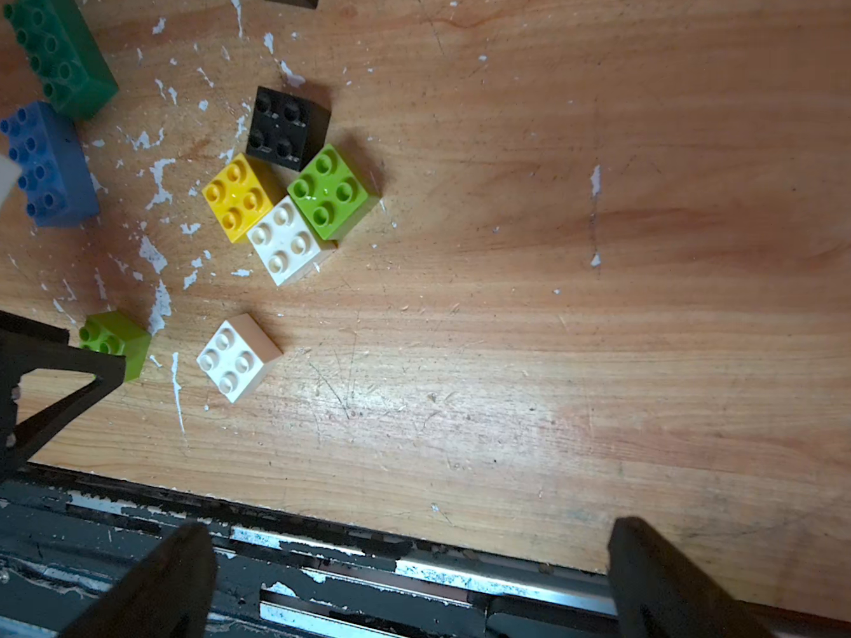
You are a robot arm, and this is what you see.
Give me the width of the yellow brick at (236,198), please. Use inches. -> about 1.5 in
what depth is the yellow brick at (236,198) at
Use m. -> about 0.228 m
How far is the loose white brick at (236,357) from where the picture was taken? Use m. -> about 0.242 m
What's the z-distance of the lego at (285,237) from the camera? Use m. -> about 0.222 m
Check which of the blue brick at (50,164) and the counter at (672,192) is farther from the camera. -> the blue brick
